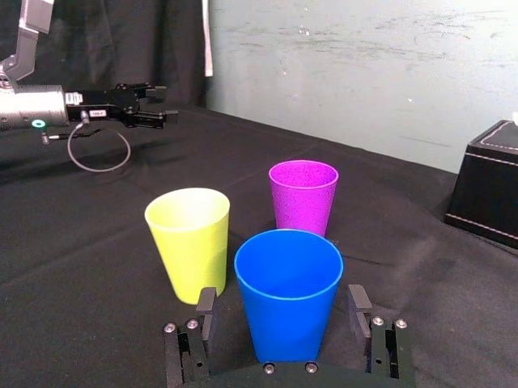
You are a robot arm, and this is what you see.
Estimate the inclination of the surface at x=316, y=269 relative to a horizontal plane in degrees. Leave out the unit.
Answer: 86
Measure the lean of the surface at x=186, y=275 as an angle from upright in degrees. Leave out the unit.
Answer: 8
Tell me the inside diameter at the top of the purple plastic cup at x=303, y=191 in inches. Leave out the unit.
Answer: 2.4
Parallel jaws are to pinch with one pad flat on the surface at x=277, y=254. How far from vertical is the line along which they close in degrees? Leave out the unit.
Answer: 85
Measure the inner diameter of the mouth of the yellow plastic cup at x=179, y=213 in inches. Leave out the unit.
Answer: 2.4
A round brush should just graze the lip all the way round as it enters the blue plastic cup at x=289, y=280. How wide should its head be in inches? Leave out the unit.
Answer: 2.3
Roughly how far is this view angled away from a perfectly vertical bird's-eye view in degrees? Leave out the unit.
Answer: 62
